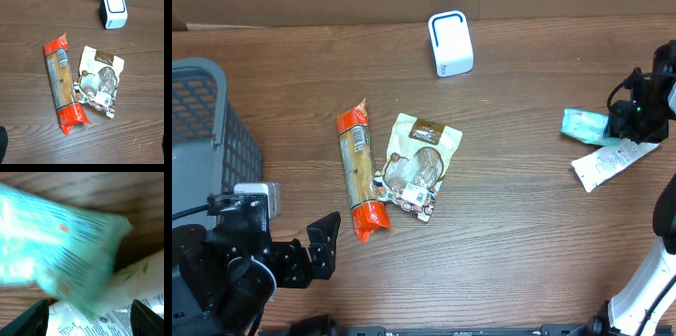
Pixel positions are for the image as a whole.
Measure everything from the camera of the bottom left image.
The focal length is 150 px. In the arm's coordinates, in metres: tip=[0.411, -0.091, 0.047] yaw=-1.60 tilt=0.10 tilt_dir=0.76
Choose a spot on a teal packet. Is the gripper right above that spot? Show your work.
Teal packet: pixel (36, 240)
Where the gripper would land: (91, 286)
Offset right in the image ~ -0.048 m
Offset up in the image ~ 0.033 m
Image right, in the arm's axes = (cos(yaw), sin(yaw)) = (cos(-1.60), sin(-1.60)) = (-0.029, -1.000)
Image up, in the arm's axes = (-sin(yaw), cos(yaw)) = (1.000, -0.029)
Move = offset right * image right + offset up * image up = -0.048 * (-0.029, -1.000) + 0.033 * (1.000, -0.029) = (0.034, 0.047) m
Goal = tip + move = (0.411, -0.091) + (0.034, 0.047) = (0.445, -0.044) m
Length of the move = sqrt(0.034**2 + 0.047**2) = 0.058 m
Lined up (within 0.02 m)? 0.058 >= 0.02, so no
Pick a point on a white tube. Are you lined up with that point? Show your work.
White tube: pixel (163, 295)
Where the gripper would land: (91, 286)
Offset right in the image ~ 0.050 m
Offset up in the image ~ 0.004 m
Image right, in the arm's axes = (cos(yaw), sin(yaw)) = (cos(-1.60), sin(-1.60)) = (-0.029, -1.000)
Image up, in the arm's axes = (-sin(yaw), cos(yaw)) = (1.000, -0.029)
Move = offset right * image right + offset up * image up = 0.050 * (-0.029, -1.000) + 0.004 * (1.000, -0.029) = (0.003, -0.050) m
Goal = tip + move = (0.411, -0.091) + (0.003, -0.050) = (0.414, -0.141) m
Length of the move = sqrt(0.003**2 + (-0.050)**2) = 0.050 m
Lined up (within 0.02 m)? 0.050 >= 0.02, so no
